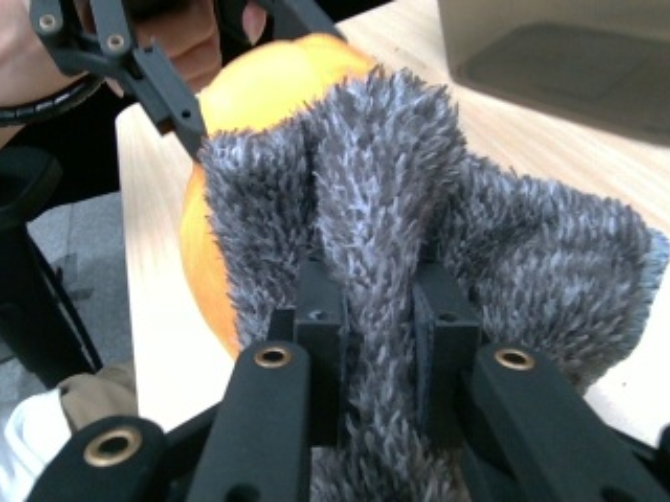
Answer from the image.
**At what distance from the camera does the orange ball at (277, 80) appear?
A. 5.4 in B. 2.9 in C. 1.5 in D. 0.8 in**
A

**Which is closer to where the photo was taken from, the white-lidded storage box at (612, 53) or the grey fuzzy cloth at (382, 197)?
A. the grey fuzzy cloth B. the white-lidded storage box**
A

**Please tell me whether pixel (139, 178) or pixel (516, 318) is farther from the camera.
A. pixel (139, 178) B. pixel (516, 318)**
A

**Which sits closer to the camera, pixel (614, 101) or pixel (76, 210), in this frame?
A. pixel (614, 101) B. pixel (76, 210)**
A

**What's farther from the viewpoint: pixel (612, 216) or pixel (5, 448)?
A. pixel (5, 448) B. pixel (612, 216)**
A

